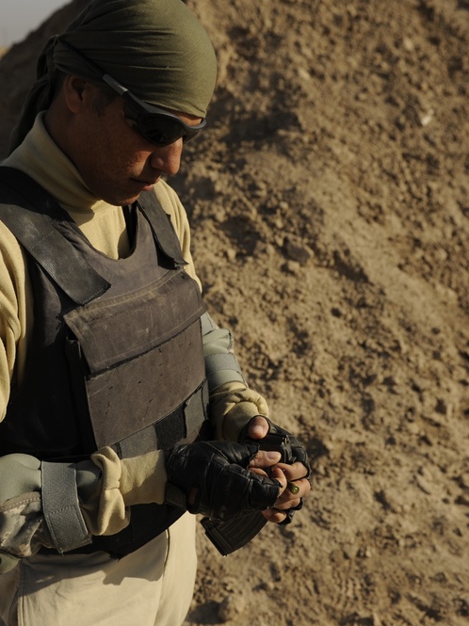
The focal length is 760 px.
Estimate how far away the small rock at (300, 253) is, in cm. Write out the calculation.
Opposite edges: (284, 244), (313, 258)
True size ≈ 18.9 cm
Size in pixels = sqrt((313 - 284)^2 + (258 - 244)^2) = 32 px
Distance from the camera = focal length * true size / size in pixels = 760 * 18.9 / 32 = 448.9 cm
